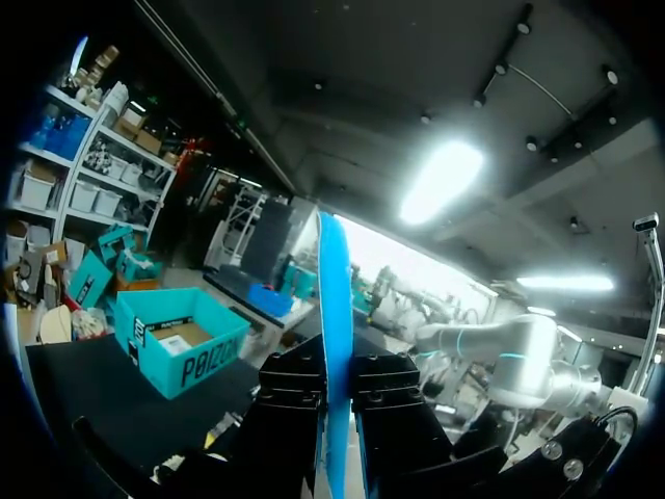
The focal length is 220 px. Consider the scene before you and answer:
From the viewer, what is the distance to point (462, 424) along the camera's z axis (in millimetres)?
1326

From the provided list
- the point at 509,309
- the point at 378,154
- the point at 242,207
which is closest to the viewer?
the point at 378,154

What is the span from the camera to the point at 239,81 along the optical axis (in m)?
2.157

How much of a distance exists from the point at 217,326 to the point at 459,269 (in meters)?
5.908

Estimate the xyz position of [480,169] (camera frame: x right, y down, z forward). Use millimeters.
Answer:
(1835, -1121, 2256)

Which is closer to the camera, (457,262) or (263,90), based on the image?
(263,90)

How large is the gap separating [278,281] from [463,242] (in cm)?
456.5

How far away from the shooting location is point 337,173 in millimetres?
5096

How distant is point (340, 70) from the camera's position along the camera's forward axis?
1.917 metres

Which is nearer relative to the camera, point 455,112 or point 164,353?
point 164,353

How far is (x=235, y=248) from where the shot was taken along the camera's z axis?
4137mm

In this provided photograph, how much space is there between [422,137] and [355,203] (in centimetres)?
369.3

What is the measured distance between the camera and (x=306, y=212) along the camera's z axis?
21.330ft

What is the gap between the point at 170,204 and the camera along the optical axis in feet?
7.026

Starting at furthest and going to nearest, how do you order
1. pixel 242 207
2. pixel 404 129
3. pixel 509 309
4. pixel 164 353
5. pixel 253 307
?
pixel 509 309 > pixel 242 207 > pixel 404 129 > pixel 253 307 > pixel 164 353

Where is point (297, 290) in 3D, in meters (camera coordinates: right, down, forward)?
(-0.404, 0.334, 2.111)

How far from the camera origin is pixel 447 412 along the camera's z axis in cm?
137.6

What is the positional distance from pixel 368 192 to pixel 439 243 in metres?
2.345

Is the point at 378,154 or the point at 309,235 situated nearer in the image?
the point at 378,154

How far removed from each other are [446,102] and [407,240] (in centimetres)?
427.4

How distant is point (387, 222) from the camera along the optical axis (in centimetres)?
586.2

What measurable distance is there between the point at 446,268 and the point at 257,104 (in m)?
5.816

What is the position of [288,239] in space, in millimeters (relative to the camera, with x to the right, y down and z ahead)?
(-448, -149, 1905)
